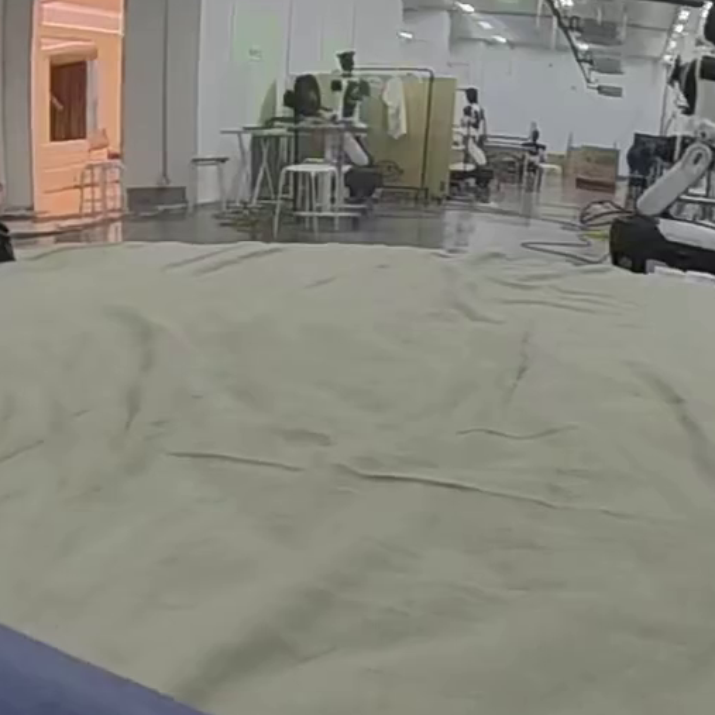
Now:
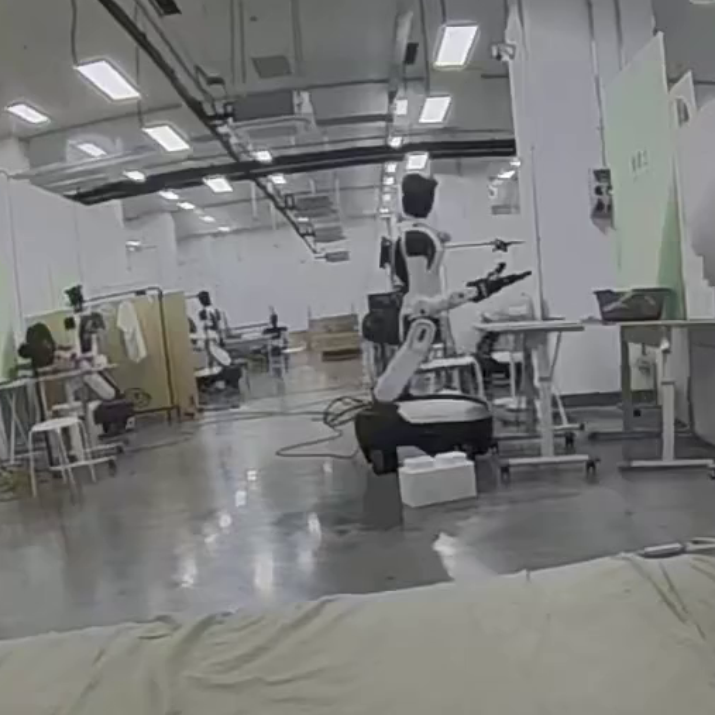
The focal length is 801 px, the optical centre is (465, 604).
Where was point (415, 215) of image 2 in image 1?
[714, 42]
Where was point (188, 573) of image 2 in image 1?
hidden
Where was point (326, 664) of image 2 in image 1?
[617, 295]
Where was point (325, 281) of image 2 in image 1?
[593, 112]
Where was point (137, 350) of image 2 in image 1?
[397, 126]
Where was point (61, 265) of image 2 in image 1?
[336, 31]
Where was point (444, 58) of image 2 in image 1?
out of view
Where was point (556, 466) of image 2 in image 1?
out of view
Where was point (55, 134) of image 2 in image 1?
out of view
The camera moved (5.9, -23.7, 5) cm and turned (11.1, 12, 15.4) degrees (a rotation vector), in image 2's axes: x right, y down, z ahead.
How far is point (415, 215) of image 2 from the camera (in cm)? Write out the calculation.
In image 1: (714, 42)
Lens distortion: too large to triangulate
Depth ≈ 378.1 cm
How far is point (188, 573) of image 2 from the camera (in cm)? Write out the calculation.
In image 1: hidden, so can't triangulate
Depth ≈ 296.9 cm
